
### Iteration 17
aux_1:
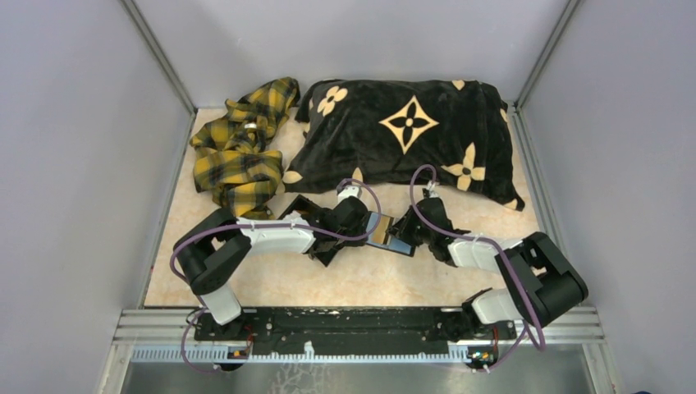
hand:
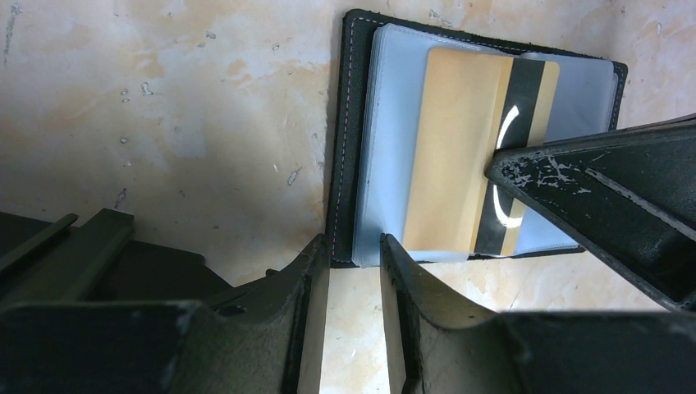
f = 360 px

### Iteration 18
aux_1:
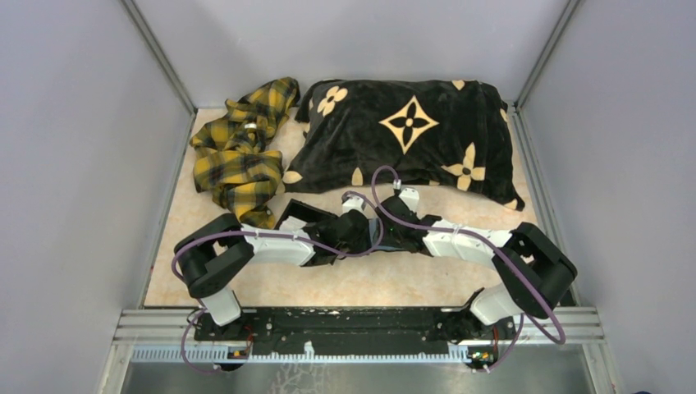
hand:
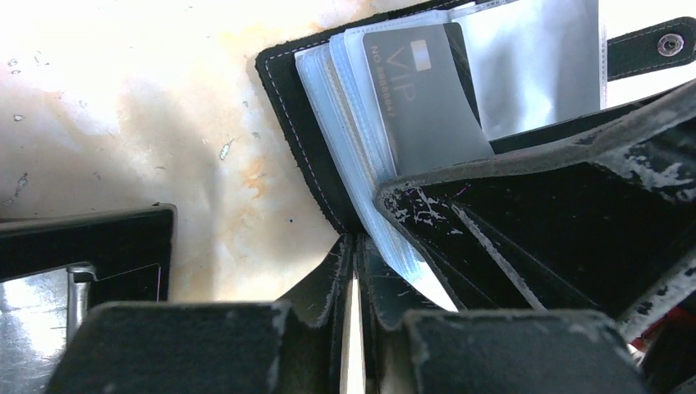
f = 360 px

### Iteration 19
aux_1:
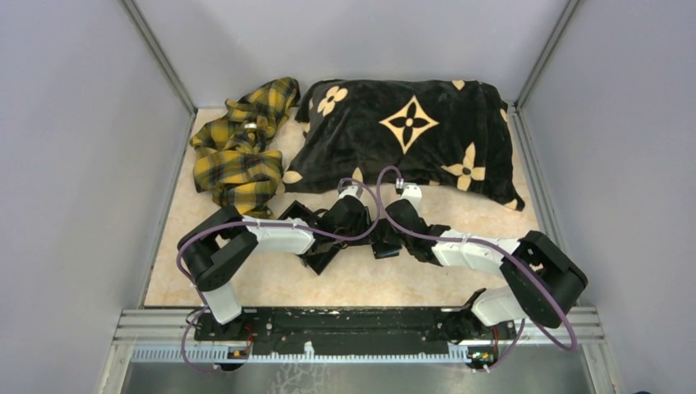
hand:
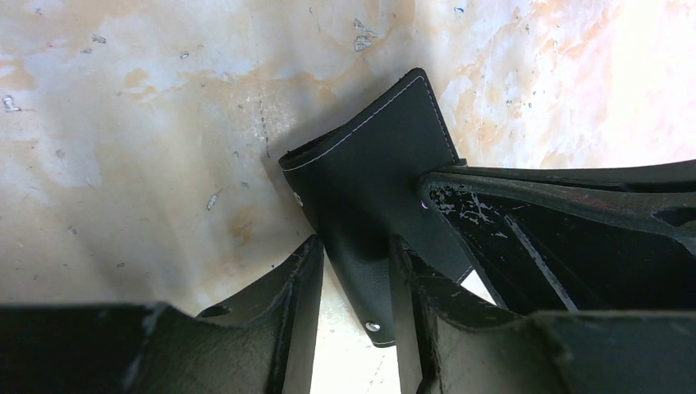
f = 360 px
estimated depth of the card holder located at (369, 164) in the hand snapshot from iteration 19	13.8 cm
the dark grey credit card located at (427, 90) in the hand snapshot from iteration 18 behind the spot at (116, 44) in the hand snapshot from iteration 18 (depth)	2.6 cm
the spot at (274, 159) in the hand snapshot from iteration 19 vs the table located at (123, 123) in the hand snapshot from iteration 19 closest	The table located at (123, 123) in the hand snapshot from iteration 19
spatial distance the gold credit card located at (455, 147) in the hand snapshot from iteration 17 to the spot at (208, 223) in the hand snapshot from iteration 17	10.5 cm
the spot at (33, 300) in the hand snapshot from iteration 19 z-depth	10.6 cm
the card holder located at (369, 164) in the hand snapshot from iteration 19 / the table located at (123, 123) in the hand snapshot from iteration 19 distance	8.3 cm
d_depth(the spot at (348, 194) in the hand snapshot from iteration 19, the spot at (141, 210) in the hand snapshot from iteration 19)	2.1 cm
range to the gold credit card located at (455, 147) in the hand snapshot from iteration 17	15.0 cm
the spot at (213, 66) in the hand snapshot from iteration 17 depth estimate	12.4 cm
